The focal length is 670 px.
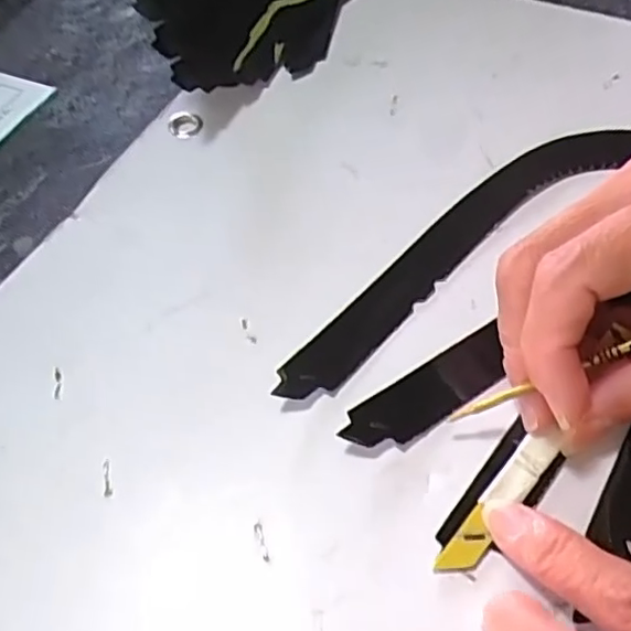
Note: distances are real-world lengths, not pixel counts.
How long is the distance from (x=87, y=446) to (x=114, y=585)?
47 mm

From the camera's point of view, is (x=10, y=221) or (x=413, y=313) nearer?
(x=413, y=313)

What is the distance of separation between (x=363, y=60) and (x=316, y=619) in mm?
257

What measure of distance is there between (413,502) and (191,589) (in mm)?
70

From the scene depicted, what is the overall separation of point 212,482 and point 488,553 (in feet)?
0.285

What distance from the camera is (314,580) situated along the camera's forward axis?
191 millimetres

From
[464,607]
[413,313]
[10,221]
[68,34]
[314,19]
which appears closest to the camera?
[464,607]

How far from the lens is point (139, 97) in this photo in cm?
33.6

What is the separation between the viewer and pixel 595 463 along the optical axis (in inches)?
8.09

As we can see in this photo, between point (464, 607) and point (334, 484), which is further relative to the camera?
point (334, 484)

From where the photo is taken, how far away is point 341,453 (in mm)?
214

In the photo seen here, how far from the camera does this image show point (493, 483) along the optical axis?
0.202 metres

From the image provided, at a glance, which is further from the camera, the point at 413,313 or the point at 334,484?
the point at 413,313

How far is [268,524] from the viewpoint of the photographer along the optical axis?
203mm

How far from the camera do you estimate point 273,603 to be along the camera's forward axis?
189mm

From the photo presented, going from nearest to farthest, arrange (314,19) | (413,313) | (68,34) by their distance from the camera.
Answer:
(413,313) → (314,19) → (68,34)

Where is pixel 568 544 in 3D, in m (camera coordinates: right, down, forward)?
(0.067, 0.060, 0.176)

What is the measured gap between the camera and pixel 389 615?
0.612 feet

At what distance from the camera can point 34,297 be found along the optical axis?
0.258 m

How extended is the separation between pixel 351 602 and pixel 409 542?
0.95 inches

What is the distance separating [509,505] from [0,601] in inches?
5.92

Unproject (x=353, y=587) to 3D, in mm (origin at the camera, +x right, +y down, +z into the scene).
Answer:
(11, 78, 191)

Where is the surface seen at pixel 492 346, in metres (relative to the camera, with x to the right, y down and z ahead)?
(0.064, 0.011, 0.242)
